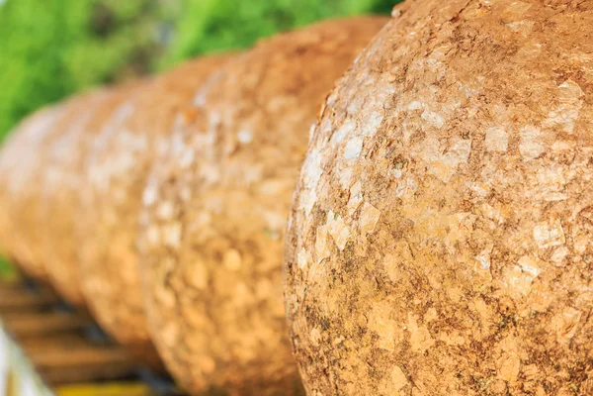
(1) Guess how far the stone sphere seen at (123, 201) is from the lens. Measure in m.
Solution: Looks like 1.79 meters.
